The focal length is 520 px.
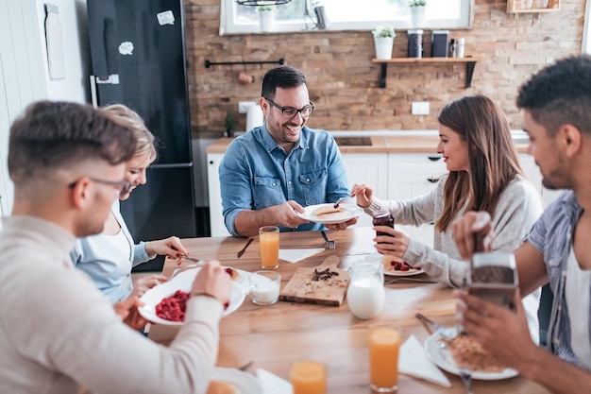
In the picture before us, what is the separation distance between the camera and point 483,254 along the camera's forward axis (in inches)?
40.4

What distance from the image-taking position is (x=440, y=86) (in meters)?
4.20

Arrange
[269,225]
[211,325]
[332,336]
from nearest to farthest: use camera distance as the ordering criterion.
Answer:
[211,325], [332,336], [269,225]

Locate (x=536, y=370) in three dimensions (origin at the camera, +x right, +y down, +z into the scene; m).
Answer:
(0.49, 0.36, 1.07)

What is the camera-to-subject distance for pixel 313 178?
253cm

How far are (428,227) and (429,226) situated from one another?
0.01 metres

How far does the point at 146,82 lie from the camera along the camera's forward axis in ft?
12.4

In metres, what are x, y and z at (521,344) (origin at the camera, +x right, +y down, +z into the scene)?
(0.45, 0.30, 1.04)

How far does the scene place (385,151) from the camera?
12.1ft

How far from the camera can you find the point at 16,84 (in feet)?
10.3

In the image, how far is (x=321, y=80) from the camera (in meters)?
4.27

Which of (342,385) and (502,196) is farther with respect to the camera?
(502,196)

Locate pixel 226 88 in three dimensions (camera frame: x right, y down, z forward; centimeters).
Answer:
(-58, -90, 433)

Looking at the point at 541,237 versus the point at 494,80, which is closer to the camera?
the point at 541,237

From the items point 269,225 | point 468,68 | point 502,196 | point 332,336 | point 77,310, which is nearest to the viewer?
point 77,310

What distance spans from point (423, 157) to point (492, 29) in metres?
1.27

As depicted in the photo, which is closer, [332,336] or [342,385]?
[342,385]

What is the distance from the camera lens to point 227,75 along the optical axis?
4.30m

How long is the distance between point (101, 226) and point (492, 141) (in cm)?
129

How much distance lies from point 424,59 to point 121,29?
7.39 feet

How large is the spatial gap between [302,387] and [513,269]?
47 centimetres

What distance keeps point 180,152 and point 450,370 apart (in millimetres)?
3089

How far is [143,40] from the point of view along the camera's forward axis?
12.2 feet
